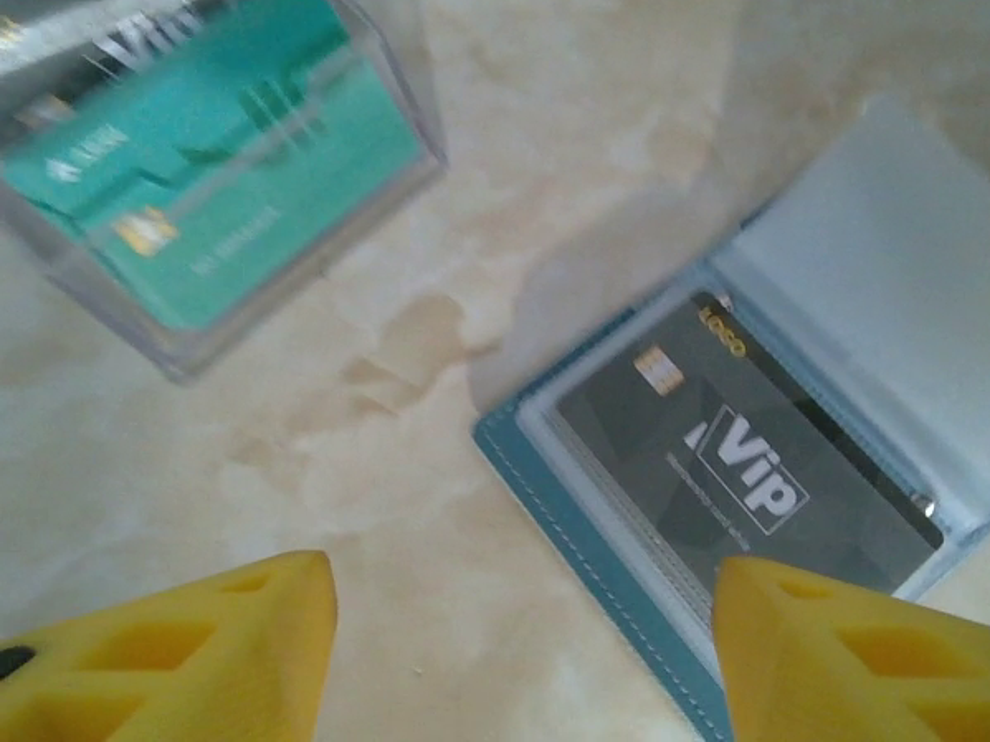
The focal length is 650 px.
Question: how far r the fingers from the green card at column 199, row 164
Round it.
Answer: 14 cm

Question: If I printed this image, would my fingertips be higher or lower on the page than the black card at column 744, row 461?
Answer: lower

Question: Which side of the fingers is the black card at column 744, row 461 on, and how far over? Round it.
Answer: right by 6 cm

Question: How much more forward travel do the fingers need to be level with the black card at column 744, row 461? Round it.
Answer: 7 cm

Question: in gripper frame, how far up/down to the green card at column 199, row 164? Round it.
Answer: up by 4 cm

